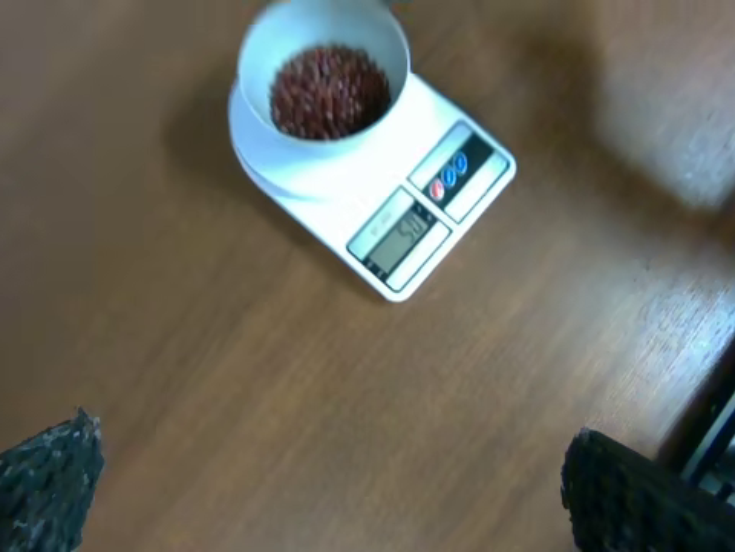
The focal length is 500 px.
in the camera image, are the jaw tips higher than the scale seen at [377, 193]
no
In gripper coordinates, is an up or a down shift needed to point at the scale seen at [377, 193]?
down
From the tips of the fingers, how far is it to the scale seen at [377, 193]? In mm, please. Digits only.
313
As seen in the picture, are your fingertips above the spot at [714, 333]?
no
